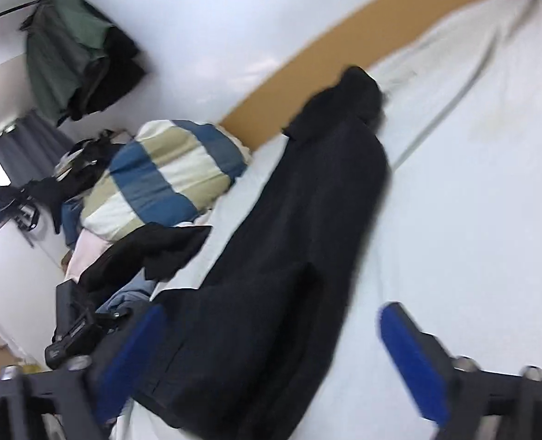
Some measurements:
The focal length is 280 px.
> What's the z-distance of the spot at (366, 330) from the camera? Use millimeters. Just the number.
124
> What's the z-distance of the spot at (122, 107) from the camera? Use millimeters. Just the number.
928
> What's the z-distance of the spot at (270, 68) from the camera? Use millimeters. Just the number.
1028
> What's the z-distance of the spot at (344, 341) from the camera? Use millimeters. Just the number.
129
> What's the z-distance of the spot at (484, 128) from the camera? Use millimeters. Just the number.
132
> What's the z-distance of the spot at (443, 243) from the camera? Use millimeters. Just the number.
118
